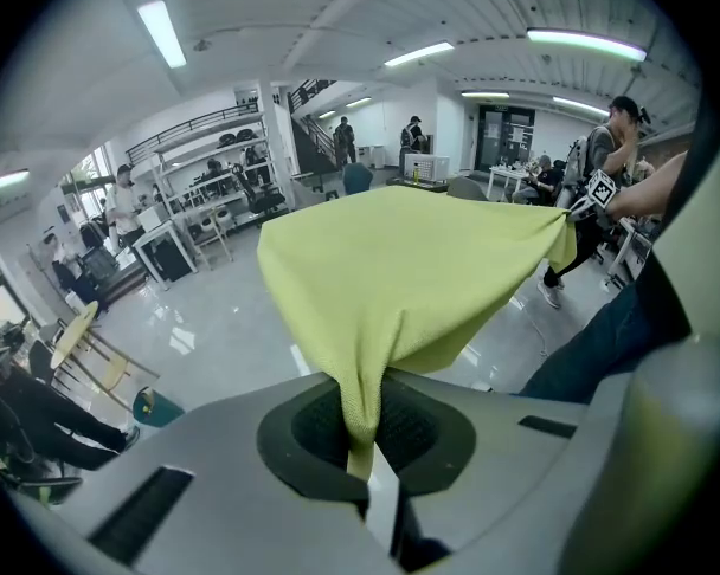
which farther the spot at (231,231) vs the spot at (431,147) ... the spot at (431,147)
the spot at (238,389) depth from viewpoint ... 1.30 m
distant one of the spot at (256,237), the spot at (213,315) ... the spot at (256,237)
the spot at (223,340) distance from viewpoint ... 1.68 m
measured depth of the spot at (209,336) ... 1.71 m
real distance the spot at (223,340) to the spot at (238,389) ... 0.66 m
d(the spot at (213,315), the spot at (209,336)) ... 0.35 m
